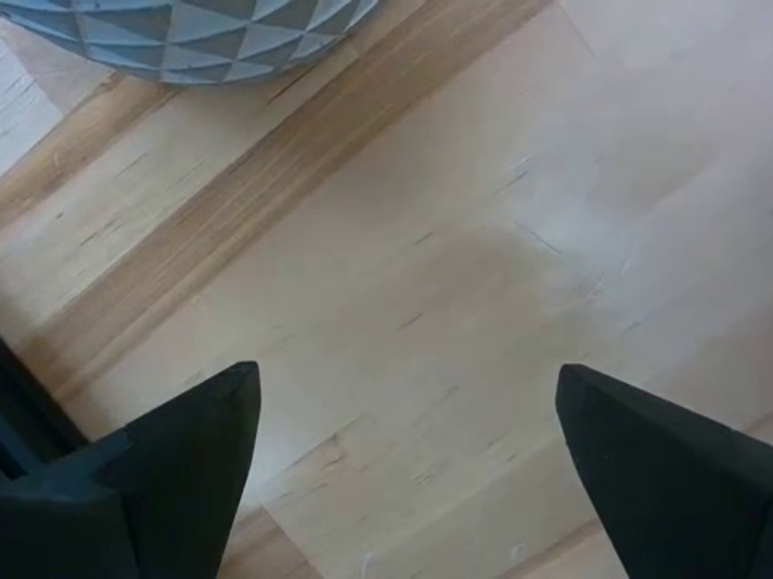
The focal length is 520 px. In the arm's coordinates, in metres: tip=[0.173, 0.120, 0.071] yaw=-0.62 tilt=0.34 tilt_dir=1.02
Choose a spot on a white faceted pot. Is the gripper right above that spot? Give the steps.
White faceted pot: pixel (221, 49)
Going straight down, the gripper lands at: (399, 350)
Error right in the image ≈ -0.041 m
Error up in the image ≈ 0.074 m
Image right, in the arm's axes = (cos(yaw), sin(yaw)) = (cos(-0.62), sin(-0.62)) = (0.814, -0.581)
Image up, in the arm's axes = (-sin(yaw), cos(yaw)) = (0.581, 0.814)
Move = error right × image right + error up × image up = -0.041 × (0.814, -0.581) + 0.074 × (0.581, 0.814) = (0.010, 0.084) m
Target = tip + move = (0.173, 0.120) + (0.010, 0.084) = (0.183, 0.204) m
Length of the move = √(0.010² + 0.084²) = 0.085 m
Lined up (within 0.02 m)? 0.085 ≥ 0.02, so no
